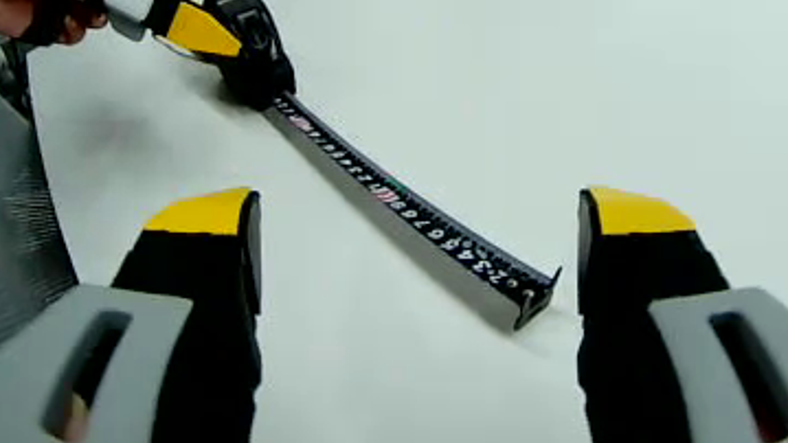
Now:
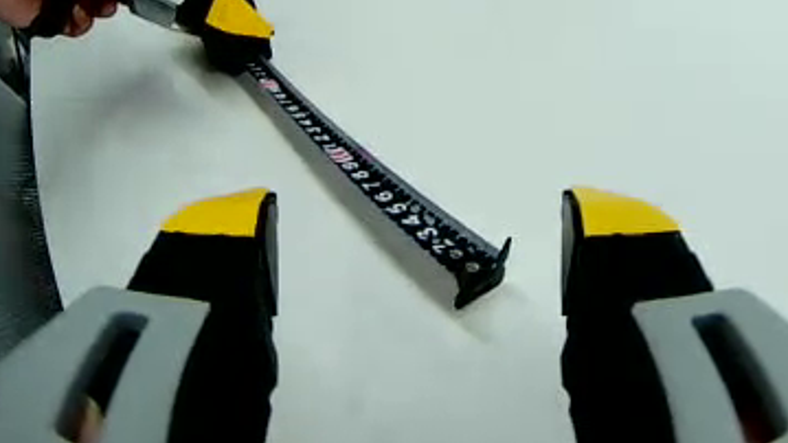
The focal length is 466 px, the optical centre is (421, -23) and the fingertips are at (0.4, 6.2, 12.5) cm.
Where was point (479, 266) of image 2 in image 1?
[533, 293]
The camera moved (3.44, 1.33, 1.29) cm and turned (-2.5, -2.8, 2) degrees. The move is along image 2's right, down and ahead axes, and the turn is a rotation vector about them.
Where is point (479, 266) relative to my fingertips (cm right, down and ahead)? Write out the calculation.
Same point in image 1: (533, 293)
Lens distortion: too large to triangulate
Depth ~ 14.1 cm
Right of the camera ~ 2.0 cm
Down from the camera ~ 10.2 cm
From the fingertips = (right, down, depth) - fingertips = (2.0, 10.2, 14.1) - (0.4, 6.2, 12.5) = (1.6, 4.0, 1.6) cm
Is that point where the fingertips would close? no
